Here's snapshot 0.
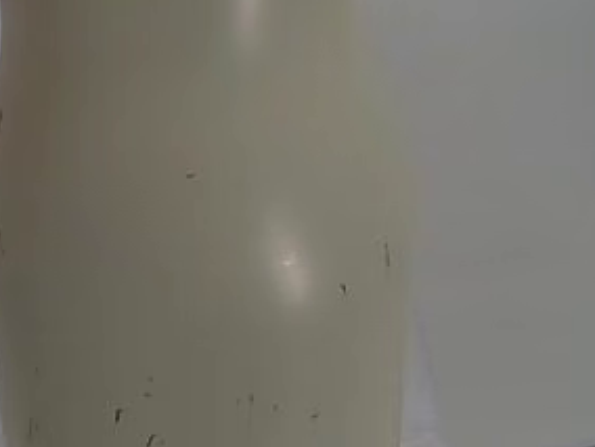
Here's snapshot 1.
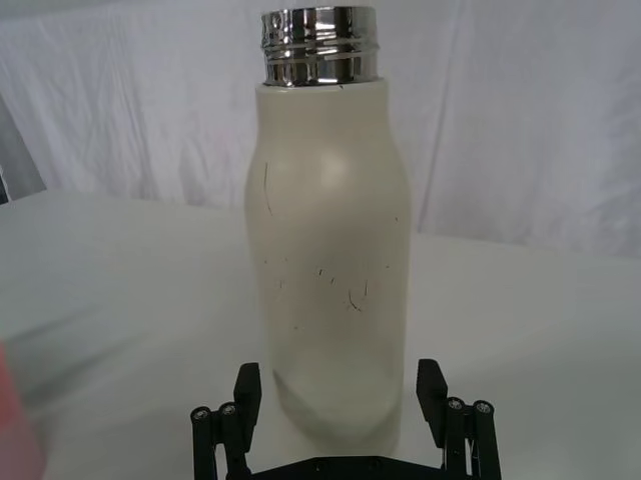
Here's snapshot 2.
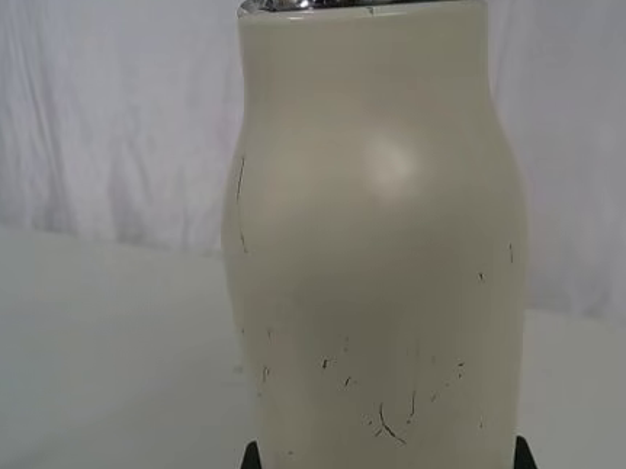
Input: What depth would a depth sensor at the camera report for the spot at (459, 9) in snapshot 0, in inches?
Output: 30.3 inches
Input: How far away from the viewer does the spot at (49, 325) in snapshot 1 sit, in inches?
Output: 14.6 inches
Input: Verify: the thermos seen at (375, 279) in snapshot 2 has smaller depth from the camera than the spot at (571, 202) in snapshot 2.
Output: yes
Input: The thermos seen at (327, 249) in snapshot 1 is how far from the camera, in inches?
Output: 5.3 inches
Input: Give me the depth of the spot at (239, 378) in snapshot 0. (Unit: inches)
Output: 4.7 inches
